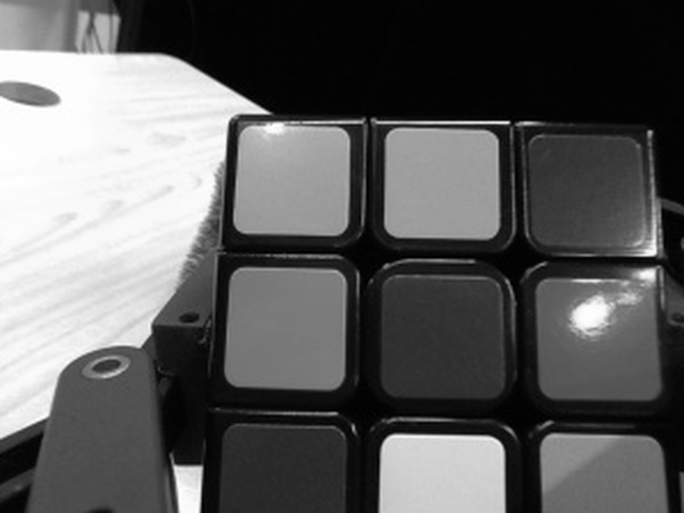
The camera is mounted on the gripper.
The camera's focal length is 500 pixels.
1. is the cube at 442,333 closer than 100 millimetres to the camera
yes
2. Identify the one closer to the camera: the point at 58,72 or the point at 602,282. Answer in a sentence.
It looks like the point at 602,282 is nearer.
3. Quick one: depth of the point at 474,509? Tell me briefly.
Close to 65 millimetres.
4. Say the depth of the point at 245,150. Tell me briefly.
Somewhere near 77 millimetres.
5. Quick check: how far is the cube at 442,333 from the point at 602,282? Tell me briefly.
~24 millimetres
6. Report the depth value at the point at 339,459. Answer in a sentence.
Its depth is about 69 millimetres.
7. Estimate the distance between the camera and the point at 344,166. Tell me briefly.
Somewhere near 75 millimetres.
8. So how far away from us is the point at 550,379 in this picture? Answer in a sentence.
The camera is 67 millimetres from the point at 550,379.
